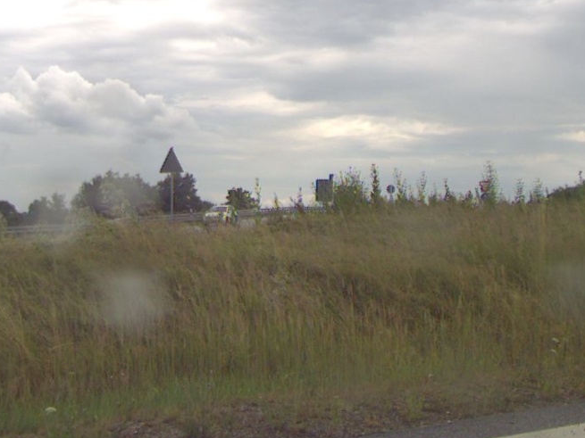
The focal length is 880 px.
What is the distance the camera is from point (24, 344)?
8.46 meters

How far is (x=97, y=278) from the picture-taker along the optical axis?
1004cm

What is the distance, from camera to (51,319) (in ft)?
29.8

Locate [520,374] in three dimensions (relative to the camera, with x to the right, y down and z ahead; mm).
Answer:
(1826, 1220, 7648)

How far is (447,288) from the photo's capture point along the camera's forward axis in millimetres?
13257

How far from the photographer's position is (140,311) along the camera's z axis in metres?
9.70

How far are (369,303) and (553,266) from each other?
12.3 feet

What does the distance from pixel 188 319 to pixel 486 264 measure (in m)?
5.71

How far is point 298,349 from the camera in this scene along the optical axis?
10074mm

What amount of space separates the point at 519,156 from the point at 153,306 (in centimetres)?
7647

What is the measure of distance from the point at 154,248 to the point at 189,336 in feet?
8.47

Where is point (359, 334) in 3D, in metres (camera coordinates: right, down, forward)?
(0.75, 1.30, 10.64)

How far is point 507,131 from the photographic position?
272ft

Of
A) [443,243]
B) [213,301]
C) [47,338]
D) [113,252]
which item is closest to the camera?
[47,338]

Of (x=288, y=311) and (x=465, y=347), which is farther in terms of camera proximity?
(x=288, y=311)

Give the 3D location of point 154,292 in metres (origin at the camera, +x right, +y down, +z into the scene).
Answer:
(-1.59, 0.81, 10.00)

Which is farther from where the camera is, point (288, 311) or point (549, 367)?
point (288, 311)

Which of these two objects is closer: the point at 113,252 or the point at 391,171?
the point at 113,252

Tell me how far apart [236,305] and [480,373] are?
3508 mm

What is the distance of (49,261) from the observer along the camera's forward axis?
10.9m

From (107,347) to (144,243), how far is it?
340cm

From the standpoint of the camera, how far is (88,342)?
8.49 meters

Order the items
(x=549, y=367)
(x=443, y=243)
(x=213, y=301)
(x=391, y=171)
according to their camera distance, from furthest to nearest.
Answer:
1. (x=391, y=171)
2. (x=443, y=243)
3. (x=213, y=301)
4. (x=549, y=367)
